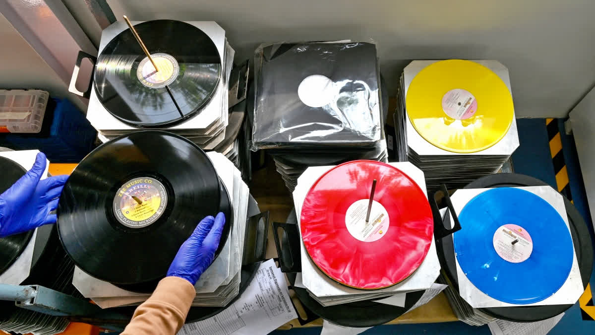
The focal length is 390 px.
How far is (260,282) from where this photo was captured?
4.33 ft

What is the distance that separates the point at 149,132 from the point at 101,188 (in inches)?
7.5

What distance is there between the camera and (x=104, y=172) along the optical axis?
1.03 meters

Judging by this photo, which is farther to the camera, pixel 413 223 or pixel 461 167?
pixel 461 167

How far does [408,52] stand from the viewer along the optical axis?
61.2 inches

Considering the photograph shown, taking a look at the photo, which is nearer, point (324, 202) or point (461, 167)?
point (324, 202)

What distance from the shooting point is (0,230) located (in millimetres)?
988

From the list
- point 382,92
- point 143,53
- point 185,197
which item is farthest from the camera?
point 382,92

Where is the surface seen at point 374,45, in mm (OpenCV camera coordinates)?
(260, -412, 1322)

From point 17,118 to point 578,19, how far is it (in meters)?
2.11

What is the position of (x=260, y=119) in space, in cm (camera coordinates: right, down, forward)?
(-12, -15, 123)

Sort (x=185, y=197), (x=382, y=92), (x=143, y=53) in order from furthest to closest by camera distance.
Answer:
(x=382, y=92), (x=143, y=53), (x=185, y=197)

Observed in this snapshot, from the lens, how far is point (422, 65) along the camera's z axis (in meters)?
1.44

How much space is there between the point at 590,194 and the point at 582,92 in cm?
46

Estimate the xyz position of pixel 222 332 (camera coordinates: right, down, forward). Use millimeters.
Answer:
(-262, 576, 1360)

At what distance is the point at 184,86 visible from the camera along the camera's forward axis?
118 centimetres

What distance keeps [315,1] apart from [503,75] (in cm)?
74

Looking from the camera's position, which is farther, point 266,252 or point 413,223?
point 266,252

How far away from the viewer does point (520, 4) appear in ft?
4.34

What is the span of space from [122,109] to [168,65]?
0.64 feet

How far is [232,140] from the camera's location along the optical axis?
1.30m

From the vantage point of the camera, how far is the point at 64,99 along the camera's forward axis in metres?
1.61

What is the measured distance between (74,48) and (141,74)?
0.41 meters
